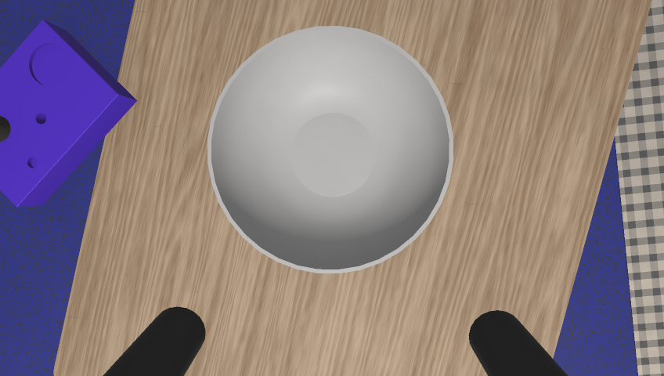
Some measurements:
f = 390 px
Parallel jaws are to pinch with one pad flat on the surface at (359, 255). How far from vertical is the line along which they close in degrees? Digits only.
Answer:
67
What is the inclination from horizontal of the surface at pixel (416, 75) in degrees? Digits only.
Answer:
75
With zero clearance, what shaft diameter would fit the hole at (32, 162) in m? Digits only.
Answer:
0.010
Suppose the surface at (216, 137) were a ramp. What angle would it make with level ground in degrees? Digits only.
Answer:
76
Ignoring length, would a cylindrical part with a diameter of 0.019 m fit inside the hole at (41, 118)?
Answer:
nope
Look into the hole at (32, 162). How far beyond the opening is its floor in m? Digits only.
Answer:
0.004
